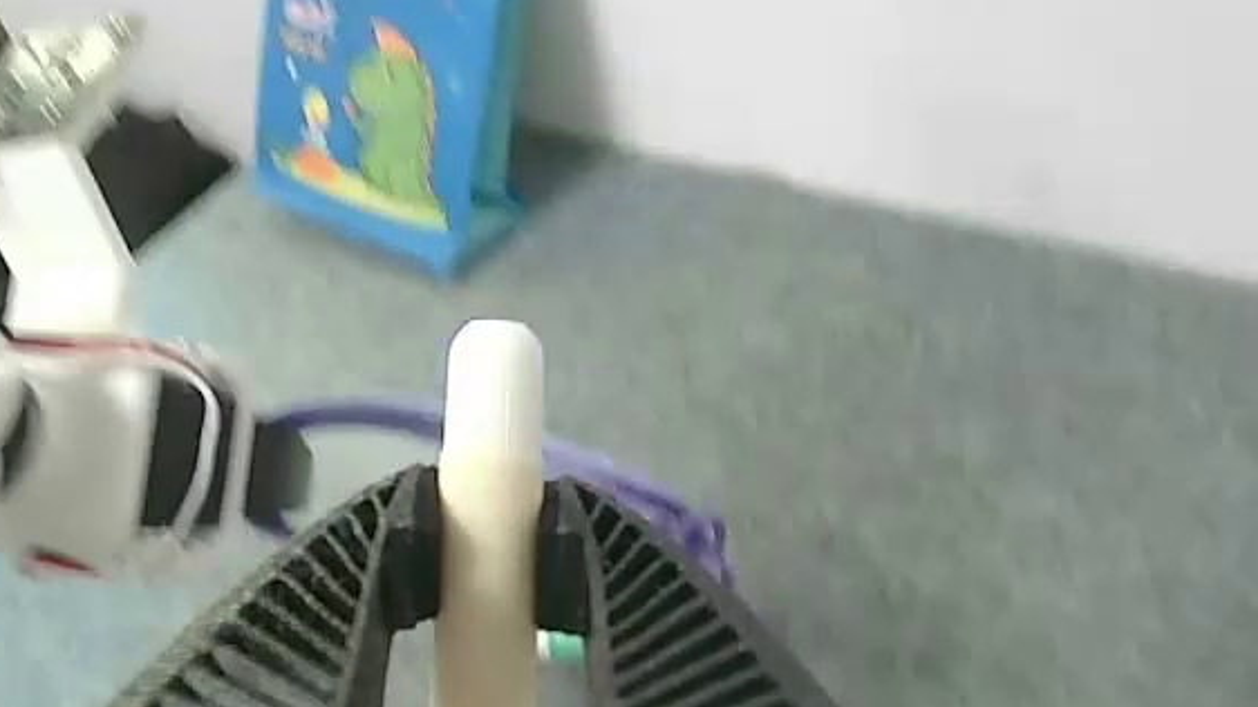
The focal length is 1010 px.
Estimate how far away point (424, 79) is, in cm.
61.6
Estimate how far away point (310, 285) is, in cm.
71.8
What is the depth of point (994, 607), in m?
0.417
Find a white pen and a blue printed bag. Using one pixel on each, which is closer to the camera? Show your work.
White pen: pixel (493, 406), depth: about 12.9 cm
Blue printed bag: pixel (406, 27), depth: about 61.9 cm
Compare the depths: 12.9 < 61.9
Closer to the camera: white pen
